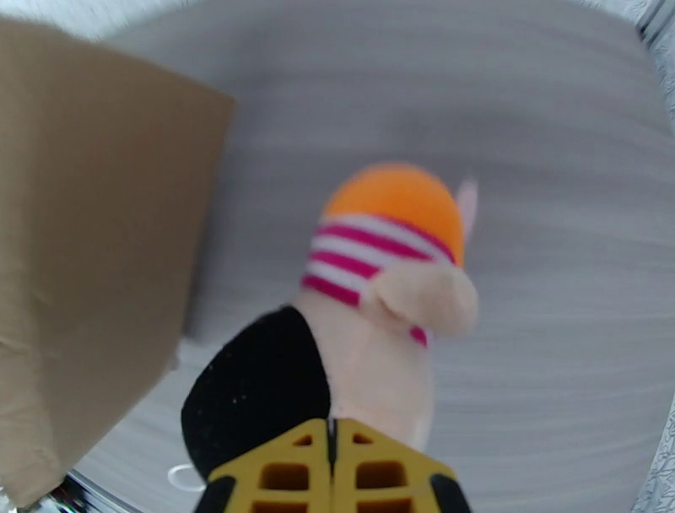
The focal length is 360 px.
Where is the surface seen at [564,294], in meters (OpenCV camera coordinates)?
(0.193, 0.029, 0.249)

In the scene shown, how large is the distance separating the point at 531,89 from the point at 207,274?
0.352 meters

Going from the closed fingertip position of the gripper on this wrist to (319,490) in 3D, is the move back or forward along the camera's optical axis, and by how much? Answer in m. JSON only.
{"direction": "back", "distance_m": 0.032}

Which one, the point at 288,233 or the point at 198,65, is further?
the point at 198,65

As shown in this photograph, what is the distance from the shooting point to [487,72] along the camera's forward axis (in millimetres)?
276

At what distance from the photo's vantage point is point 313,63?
0.308 metres

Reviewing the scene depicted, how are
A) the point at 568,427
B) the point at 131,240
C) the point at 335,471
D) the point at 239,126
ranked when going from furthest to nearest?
1. the point at 239,126
2. the point at 568,427
3. the point at 131,240
4. the point at 335,471

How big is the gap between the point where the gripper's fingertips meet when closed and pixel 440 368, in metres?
0.197

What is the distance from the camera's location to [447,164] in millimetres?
277

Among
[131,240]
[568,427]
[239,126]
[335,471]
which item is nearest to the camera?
[335,471]

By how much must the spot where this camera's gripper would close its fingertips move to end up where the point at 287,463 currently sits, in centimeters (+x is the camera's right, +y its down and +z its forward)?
(-1.2, -0.4, -2.2)

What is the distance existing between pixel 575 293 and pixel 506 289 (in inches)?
2.71

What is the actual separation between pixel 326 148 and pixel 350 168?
0.096 ft

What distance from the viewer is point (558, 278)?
9.88 inches

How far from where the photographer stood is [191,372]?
30.6 centimetres

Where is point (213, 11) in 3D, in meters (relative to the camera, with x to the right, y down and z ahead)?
(-0.153, -0.315, 0.345)

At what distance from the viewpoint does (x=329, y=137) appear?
0.298 m

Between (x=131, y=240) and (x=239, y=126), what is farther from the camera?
(x=239, y=126)

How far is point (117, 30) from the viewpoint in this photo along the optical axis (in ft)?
1.266

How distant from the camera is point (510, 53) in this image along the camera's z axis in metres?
0.272

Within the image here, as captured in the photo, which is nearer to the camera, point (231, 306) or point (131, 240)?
point (131, 240)

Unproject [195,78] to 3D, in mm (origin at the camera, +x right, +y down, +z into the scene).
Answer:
(-154, -200, 334)

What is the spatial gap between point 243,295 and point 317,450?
0.241m

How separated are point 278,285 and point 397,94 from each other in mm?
198

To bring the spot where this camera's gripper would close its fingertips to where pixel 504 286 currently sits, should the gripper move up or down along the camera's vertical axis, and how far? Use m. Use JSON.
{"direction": "up", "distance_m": 0.027}

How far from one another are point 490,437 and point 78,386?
0.303 metres

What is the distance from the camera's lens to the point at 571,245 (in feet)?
0.821
